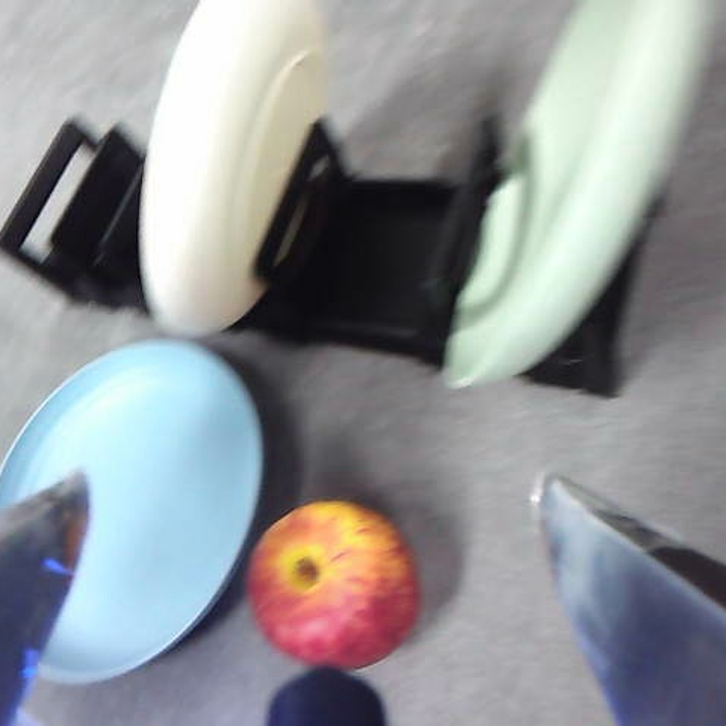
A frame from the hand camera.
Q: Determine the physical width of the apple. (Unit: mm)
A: 74 mm.
